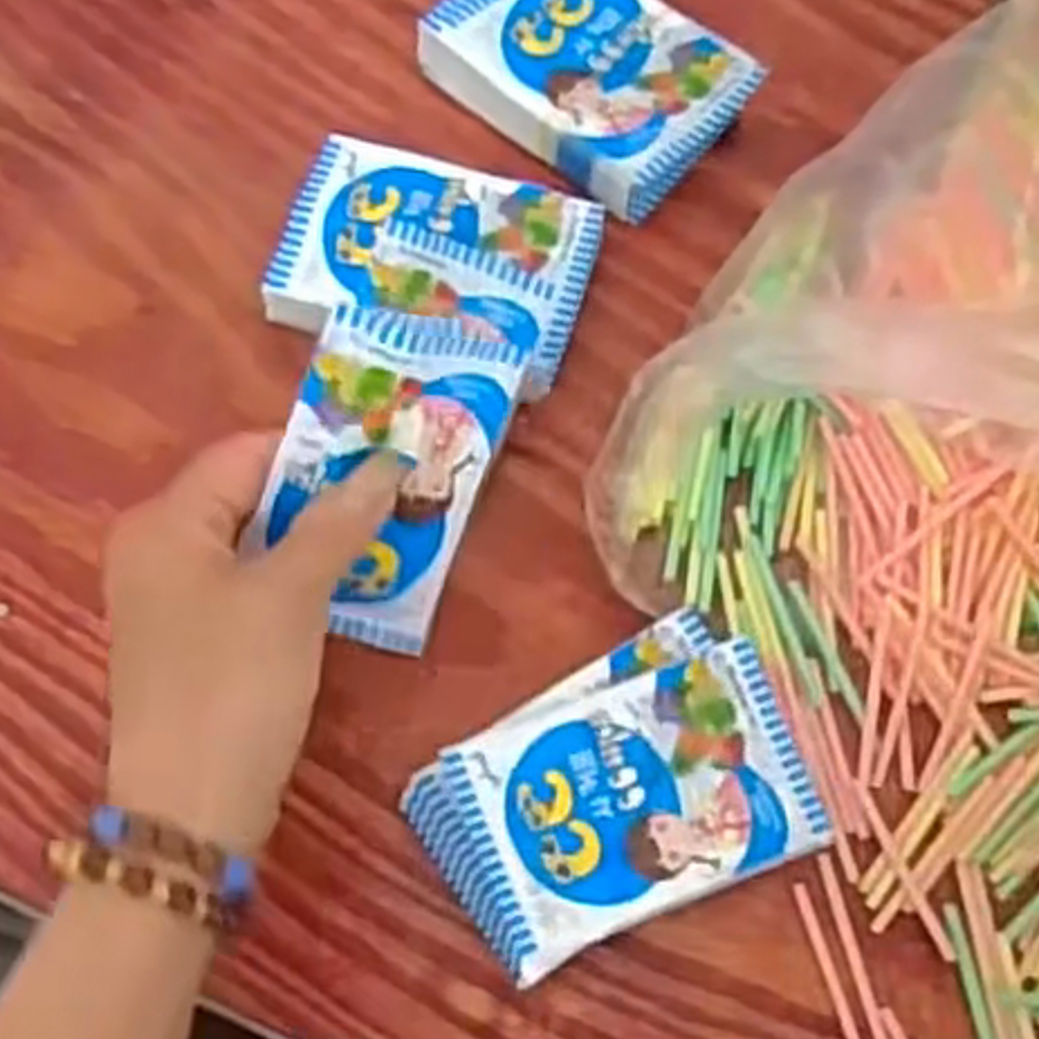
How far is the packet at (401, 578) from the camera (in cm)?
42.2
